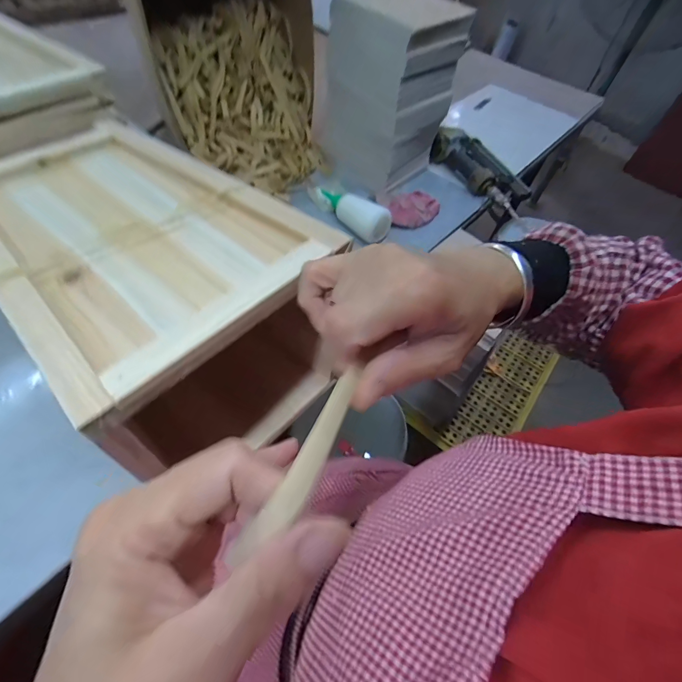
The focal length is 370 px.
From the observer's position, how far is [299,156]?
77.5cm

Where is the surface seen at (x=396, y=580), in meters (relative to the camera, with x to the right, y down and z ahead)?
(0.030, 0.132, 0.204)

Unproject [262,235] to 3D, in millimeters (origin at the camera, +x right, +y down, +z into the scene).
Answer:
(-72, -96, 336)

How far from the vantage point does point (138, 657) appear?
0.349ft

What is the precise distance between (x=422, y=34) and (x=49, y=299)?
629mm

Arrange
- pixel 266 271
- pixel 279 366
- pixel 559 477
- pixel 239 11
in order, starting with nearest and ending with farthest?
1. pixel 559 477
2. pixel 266 271
3. pixel 279 366
4. pixel 239 11

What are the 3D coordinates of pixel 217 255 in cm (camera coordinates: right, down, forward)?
(-10.6, -7.3, 32.0)

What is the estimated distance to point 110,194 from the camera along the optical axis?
0.373 m

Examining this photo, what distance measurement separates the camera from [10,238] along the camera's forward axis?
0.316m

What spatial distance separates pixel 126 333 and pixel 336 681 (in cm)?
24.1

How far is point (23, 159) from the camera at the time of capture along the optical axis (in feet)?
1.317

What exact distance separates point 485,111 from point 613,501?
4.320 ft

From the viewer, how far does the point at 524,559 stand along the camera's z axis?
0.181 m

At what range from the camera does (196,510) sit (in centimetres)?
12.5

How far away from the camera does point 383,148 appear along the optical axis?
28.73 inches

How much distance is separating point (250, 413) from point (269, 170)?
49.5 centimetres

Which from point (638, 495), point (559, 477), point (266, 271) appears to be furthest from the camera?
point (266, 271)

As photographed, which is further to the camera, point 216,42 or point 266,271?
point 216,42

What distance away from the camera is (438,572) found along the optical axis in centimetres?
19.7

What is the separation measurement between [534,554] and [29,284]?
37.5cm

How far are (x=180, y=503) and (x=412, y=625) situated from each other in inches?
5.45

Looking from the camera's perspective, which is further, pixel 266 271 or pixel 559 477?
pixel 266 271

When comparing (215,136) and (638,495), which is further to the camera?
(215,136)
